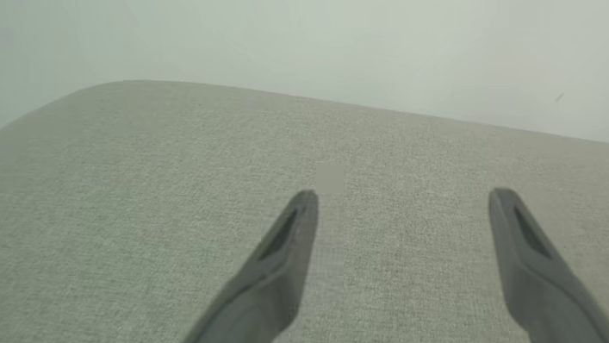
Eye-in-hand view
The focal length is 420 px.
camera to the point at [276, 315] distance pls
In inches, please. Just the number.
3.4
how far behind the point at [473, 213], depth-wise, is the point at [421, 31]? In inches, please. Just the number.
12.0
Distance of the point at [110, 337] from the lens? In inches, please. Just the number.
8.7
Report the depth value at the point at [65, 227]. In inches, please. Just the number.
11.3
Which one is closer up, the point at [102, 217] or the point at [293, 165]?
point at [102, 217]
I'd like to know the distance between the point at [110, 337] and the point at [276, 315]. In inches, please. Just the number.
6.7
